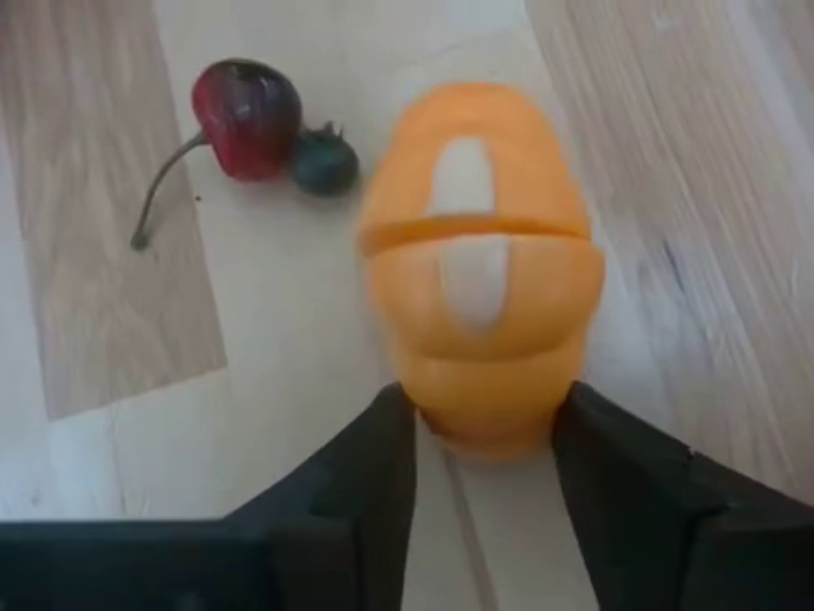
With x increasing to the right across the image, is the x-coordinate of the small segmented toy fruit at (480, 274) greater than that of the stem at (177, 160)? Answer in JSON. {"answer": "yes"}
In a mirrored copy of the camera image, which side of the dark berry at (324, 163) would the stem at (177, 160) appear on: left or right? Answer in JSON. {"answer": "right"}
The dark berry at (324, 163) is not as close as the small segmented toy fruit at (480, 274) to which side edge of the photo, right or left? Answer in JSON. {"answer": "right"}
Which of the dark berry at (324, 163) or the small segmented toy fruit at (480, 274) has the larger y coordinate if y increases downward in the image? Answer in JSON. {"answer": "the small segmented toy fruit"}
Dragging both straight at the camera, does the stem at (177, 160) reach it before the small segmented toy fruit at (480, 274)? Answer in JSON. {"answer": "no"}
